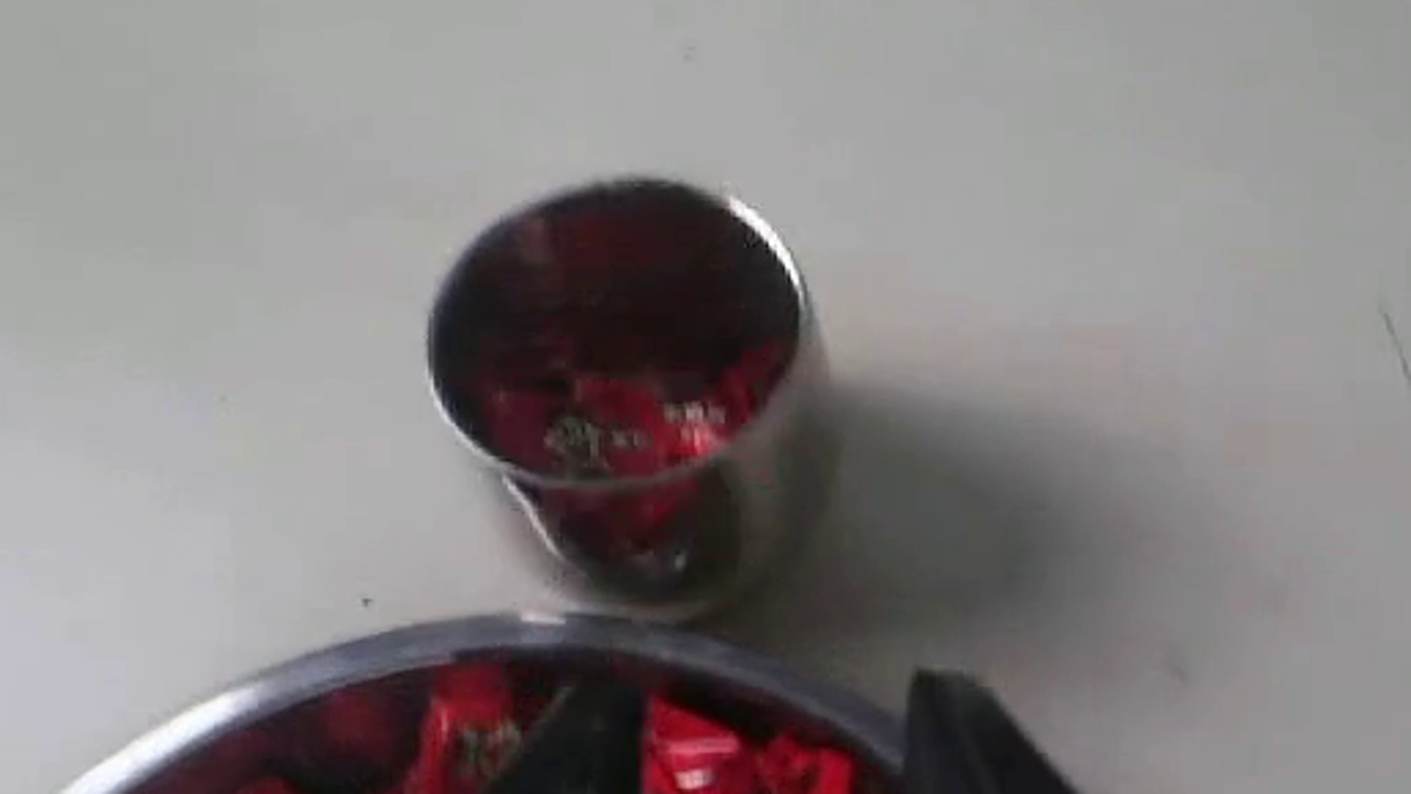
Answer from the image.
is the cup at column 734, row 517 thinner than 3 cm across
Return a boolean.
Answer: False
